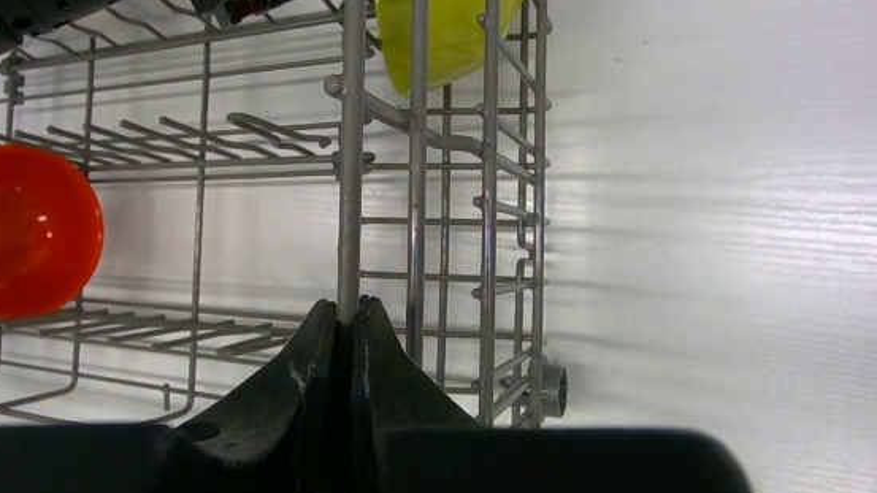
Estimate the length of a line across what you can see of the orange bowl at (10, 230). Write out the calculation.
Physical size ≈ 10.2 cm
Edges: (11, 145), (11, 317)
Apparent size = 317 − 145 = 172 px
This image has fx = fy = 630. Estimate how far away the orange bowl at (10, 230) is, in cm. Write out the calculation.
Depth = focal length × physical size ÷ apparent size = 630 × 10.2 ÷ 172 = 37.4 cm
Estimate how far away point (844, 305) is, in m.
0.287
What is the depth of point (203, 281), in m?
0.434
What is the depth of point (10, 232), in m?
0.381
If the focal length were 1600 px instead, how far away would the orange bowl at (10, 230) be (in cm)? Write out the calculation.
Depth = focal length × physical size ÷ apparent size = 1600 × 10.2 ÷ 172 = 94.9 cm
